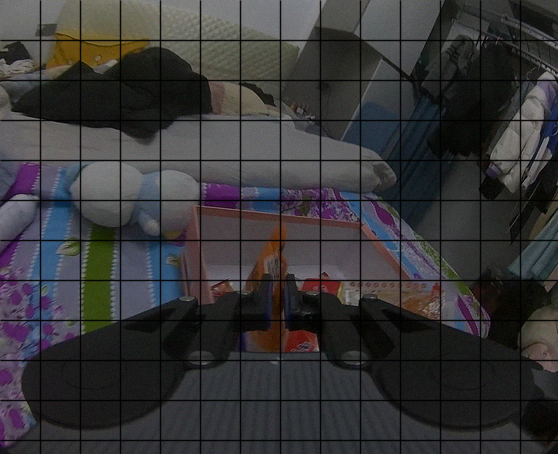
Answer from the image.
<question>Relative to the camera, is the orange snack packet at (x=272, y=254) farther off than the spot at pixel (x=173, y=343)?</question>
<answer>yes</answer>
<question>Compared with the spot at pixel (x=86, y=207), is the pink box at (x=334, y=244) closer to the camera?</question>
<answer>no</answer>
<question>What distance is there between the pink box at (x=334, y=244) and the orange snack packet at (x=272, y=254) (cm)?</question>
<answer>36.7 cm</answer>
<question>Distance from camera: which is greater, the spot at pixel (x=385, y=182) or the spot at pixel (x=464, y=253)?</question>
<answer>the spot at pixel (x=464, y=253)</answer>
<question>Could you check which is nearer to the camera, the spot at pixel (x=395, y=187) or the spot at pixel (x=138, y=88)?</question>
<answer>the spot at pixel (x=138, y=88)</answer>
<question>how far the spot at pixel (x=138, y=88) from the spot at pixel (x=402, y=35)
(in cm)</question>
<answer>187.4 cm</answer>
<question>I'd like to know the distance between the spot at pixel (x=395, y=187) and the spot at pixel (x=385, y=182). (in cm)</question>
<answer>139.4 cm</answer>
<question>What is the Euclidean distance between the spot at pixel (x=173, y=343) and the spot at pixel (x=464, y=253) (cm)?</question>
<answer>246.4 cm</answer>
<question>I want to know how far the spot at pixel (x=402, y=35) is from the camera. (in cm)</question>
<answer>144.7 cm</answer>
